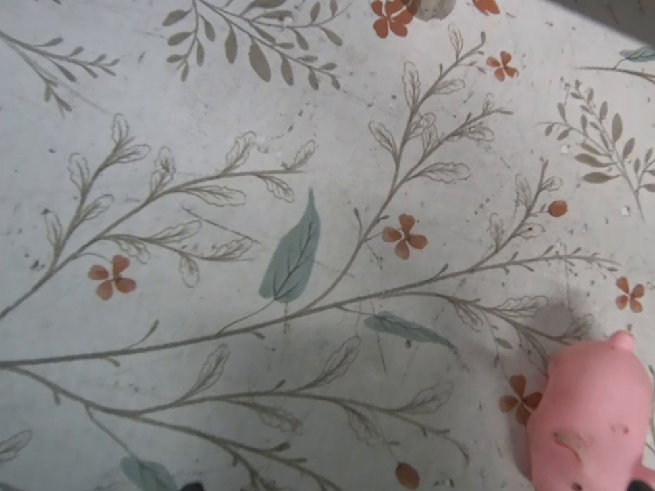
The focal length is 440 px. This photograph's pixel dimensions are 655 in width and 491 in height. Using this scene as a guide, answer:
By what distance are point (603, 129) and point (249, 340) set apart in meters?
0.147

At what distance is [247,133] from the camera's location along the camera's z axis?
155mm

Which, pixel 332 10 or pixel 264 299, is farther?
pixel 332 10

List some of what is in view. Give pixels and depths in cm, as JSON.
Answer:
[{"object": "mat", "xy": [493, 374], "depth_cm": 13.5}]

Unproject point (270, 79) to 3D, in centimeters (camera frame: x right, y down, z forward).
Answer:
(-1.8, -5.3, 15.9)

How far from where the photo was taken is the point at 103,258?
0.475 feet

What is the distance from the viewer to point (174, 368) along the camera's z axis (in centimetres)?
13.7

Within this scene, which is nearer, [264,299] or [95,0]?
[264,299]

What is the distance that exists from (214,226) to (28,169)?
2.15 inches

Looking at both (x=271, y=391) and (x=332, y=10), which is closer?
(x=271, y=391)

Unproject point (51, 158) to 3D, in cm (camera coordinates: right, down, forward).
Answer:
(-8.0, -2.4, 15.2)

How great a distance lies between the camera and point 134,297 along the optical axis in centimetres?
14.2

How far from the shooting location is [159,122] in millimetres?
155

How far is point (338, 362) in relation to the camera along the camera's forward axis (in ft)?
0.448

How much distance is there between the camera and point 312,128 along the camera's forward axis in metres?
0.155

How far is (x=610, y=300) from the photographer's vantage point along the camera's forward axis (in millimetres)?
140

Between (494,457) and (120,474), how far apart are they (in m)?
0.105

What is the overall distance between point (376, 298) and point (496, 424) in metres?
0.053
